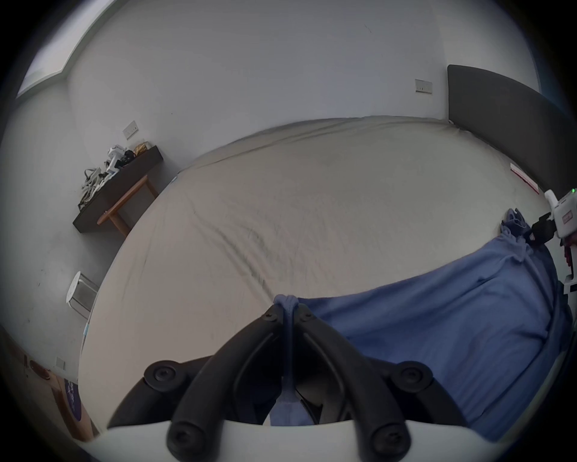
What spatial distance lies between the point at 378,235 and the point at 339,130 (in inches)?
26.58

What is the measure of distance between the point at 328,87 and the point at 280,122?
38.1 cm

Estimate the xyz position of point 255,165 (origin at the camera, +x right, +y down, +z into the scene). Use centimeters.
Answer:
(-12.2, -24.1, 58.7)

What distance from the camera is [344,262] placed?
0.795 feet

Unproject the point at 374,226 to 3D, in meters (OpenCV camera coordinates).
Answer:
(0.151, -0.009, 0.274)

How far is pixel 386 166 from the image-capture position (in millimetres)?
404

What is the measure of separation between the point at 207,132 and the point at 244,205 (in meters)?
0.916

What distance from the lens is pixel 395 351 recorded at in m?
0.134

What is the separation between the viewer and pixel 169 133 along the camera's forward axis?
0.900 meters

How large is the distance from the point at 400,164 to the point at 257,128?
89.7cm

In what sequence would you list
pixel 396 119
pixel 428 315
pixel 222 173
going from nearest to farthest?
pixel 428 315
pixel 222 173
pixel 396 119

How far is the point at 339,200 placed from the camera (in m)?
0.345

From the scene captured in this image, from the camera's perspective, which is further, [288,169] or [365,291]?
[288,169]

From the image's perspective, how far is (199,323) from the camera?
0.218 metres

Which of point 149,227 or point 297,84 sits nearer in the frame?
point 149,227

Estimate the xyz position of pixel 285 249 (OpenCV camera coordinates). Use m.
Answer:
(-0.004, 0.029, 0.286)

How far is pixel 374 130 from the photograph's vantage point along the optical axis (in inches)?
25.26

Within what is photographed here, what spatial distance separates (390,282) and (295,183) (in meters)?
0.326

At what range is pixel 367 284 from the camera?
20.8 centimetres

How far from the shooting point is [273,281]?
0.248 meters

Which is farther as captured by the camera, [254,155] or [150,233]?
[254,155]

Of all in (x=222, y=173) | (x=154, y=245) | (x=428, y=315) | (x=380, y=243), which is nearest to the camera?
(x=428, y=315)

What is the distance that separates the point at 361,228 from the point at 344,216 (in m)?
0.043
